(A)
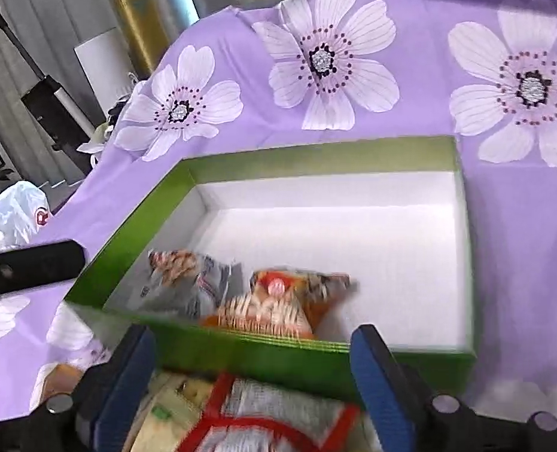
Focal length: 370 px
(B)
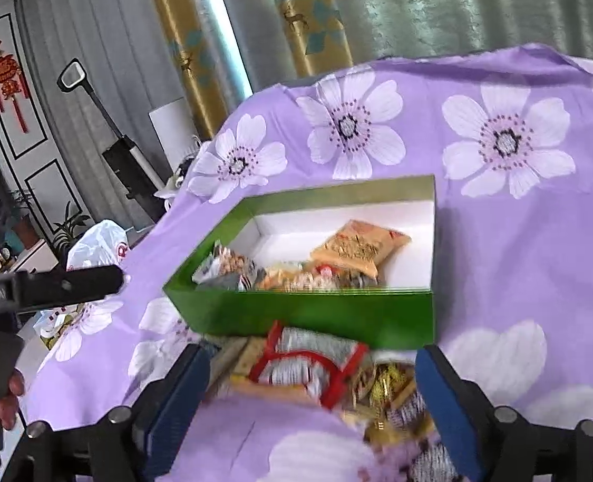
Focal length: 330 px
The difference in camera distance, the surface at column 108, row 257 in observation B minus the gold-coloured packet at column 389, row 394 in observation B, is sixty-seven centimetres.
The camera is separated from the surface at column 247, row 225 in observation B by forty-seven centimetres.
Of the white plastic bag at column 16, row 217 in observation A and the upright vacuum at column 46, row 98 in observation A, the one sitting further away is the upright vacuum.
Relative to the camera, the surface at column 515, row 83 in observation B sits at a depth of forty centimetres.
